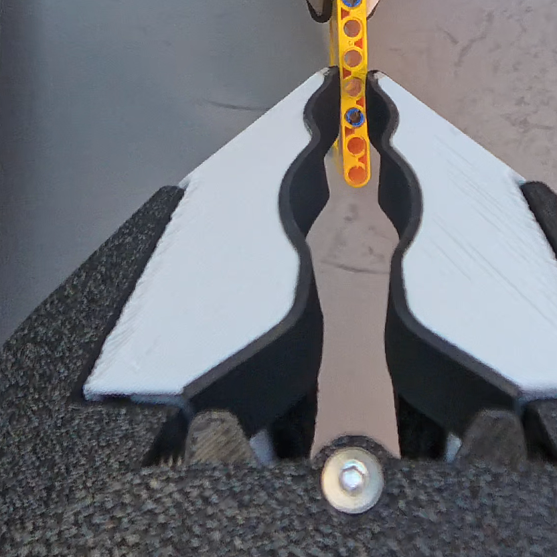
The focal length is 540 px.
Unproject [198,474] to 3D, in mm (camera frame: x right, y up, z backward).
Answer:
(-7, -17, -61)

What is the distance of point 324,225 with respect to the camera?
19.0cm

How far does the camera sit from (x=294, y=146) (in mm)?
102

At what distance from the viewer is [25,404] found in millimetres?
73

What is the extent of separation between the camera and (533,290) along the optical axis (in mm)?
74

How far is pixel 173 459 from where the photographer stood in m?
0.071

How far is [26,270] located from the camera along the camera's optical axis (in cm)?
20.0

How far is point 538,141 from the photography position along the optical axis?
0.178 meters

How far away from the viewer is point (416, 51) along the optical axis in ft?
0.570

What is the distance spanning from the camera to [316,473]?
59 mm

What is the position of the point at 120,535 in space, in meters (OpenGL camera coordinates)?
(-0.013, -0.021, -0.058)
